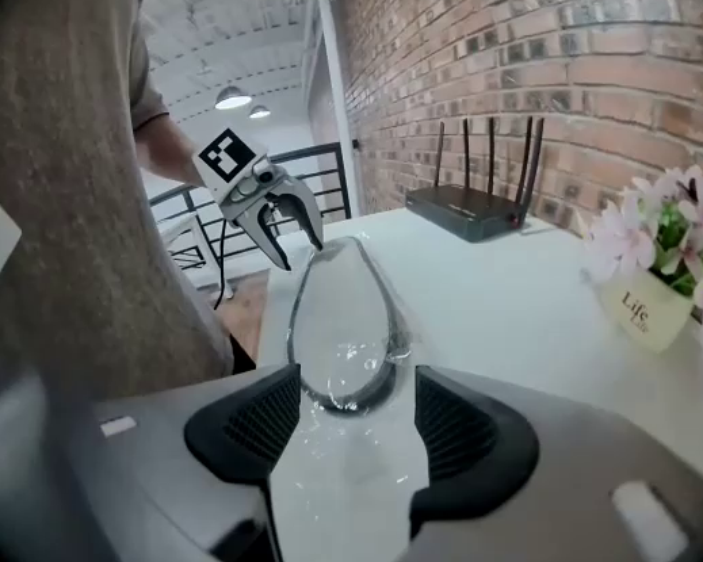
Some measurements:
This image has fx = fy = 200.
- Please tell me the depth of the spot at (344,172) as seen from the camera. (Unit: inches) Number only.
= 59.7
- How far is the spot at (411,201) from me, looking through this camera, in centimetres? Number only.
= 47.3
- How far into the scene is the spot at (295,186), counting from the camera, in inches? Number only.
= 10.4
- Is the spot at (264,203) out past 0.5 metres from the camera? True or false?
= False
